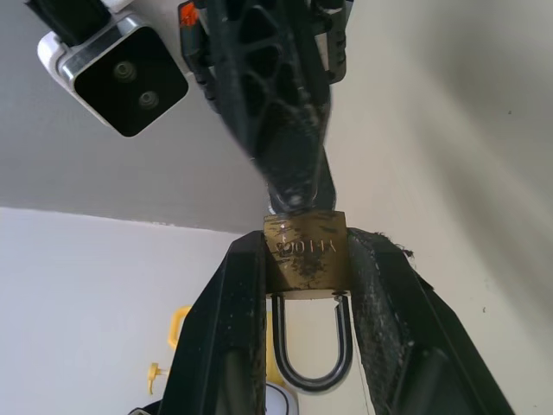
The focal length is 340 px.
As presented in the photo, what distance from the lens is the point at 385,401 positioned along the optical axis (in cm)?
6.6

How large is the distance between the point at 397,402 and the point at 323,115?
63mm

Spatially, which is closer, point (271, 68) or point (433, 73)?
point (271, 68)

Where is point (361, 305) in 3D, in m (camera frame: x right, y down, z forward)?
(0.021, 0.024, 0.083)

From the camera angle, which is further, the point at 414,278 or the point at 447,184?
the point at 447,184

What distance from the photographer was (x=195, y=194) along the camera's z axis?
2.742 feet

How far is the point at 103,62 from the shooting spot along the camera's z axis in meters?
0.129

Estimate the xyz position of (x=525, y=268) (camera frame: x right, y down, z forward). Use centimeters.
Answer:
(12.0, 2.9, 16.2)

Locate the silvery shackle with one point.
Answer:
(309,347)

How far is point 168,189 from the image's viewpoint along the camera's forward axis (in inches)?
32.13

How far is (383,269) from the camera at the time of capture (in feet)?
0.233

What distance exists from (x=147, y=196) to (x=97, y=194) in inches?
4.57

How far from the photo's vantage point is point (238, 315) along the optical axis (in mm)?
63

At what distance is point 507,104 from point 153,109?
18.5 cm

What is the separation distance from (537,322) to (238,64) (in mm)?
170

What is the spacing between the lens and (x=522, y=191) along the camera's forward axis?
16.8 cm

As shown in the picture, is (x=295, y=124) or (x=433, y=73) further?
(x=433, y=73)

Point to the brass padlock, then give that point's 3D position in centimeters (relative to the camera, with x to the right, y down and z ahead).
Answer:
(306, 257), at (0.8, 1.3, 8.9)

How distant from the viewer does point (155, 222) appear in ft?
2.991
